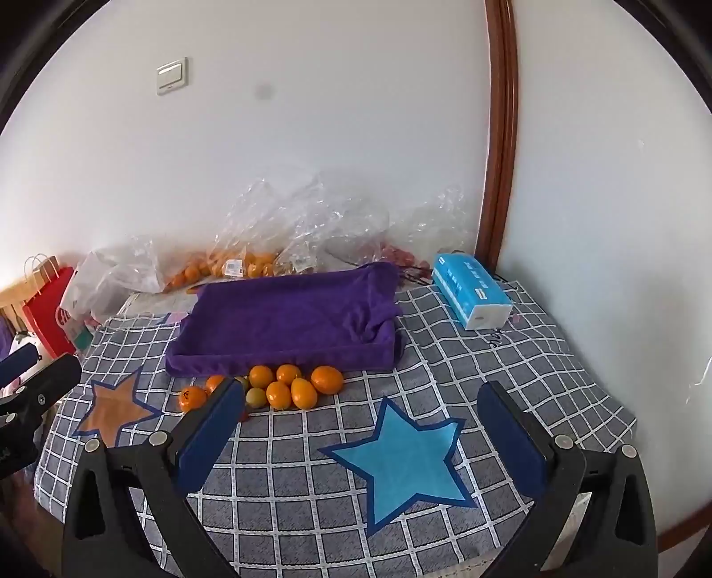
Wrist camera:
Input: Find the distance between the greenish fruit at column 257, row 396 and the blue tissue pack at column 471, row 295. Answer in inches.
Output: 13.6 in
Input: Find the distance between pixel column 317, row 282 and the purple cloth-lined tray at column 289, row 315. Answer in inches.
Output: 3.6 in
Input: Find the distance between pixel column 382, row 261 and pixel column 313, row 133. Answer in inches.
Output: 13.1 in
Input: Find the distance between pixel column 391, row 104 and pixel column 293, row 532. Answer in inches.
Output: 29.9 in
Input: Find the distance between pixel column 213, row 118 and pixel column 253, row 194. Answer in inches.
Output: 9.4 in
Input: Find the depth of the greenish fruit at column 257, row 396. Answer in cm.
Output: 31.3 cm
